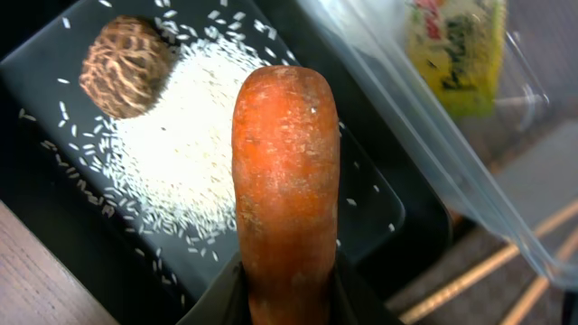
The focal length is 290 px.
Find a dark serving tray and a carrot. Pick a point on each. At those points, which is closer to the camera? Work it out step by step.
Dark serving tray: pixel (45, 60), depth: about 18.3 cm
Carrot: pixel (285, 129), depth: about 7.3 cm
Depths: 7.3 < 18.3
Closer: carrot
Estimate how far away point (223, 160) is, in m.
0.194
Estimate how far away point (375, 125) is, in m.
0.176
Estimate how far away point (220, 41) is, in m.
0.189
